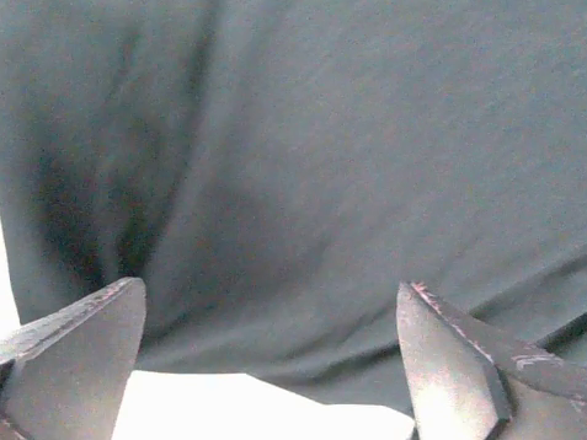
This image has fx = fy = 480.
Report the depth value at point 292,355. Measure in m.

0.282

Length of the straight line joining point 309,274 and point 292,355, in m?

0.056

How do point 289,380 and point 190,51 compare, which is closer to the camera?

point 190,51

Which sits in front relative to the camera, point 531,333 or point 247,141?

point 247,141

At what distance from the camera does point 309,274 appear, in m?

0.260

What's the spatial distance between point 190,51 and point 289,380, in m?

0.199

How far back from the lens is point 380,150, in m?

0.244

